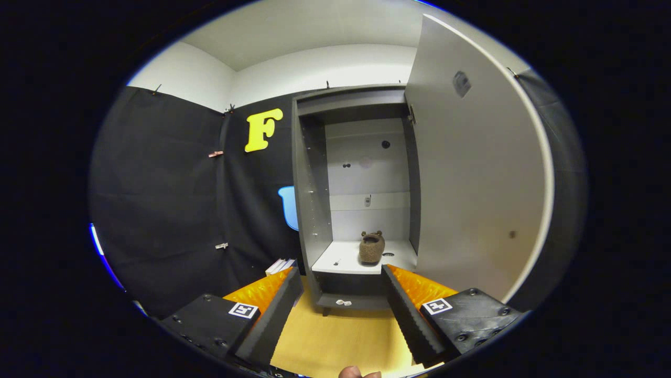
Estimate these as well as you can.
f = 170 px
camera-to-point at column 227, row 280 distance: 803 mm.
camera-to-point at column 307, row 302 distance: 658 mm.
camera-to-shoe cabinet at pixel column 309, row 189 distance: 551 mm.
camera-to-point at column 201, row 189 distance: 787 mm.
